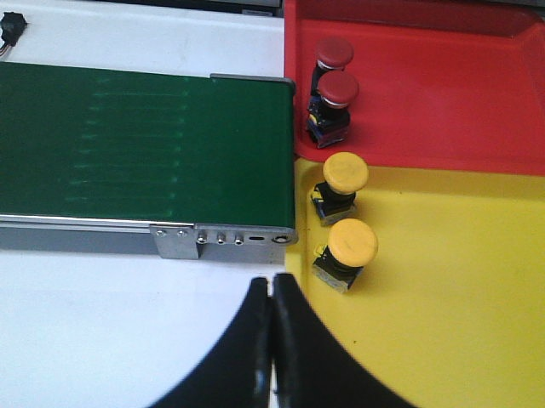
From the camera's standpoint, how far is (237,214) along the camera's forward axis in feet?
1.069

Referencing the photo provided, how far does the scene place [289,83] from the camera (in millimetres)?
396

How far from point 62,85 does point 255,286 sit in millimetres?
341

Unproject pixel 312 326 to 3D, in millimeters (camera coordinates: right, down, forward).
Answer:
(9, 27, 85)

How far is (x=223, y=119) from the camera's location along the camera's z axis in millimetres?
370

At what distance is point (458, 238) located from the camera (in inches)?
15.87

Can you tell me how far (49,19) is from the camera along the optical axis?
0.503m

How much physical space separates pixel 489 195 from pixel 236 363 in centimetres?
41.9

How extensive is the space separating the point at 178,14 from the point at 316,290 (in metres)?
0.379

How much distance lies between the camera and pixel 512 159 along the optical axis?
1.486 ft

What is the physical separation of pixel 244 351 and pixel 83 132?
1.060 feet

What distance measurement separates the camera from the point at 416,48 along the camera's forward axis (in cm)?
52.4

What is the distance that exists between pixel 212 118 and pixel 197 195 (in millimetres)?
77

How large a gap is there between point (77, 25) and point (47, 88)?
17.8 centimetres

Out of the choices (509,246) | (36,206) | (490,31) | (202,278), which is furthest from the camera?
(490,31)

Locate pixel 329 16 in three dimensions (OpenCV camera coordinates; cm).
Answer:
(7.5, -22.5, 53.3)

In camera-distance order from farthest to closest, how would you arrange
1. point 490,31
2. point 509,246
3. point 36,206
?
1. point 490,31
2. point 509,246
3. point 36,206

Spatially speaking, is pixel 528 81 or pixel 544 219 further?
pixel 528 81

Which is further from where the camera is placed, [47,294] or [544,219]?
[544,219]

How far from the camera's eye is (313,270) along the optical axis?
371 millimetres

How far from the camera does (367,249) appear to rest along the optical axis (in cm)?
31.2

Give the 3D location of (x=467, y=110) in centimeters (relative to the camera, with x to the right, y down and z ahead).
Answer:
(22.6, -9.5, 48.3)

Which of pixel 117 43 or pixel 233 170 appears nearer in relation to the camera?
pixel 233 170
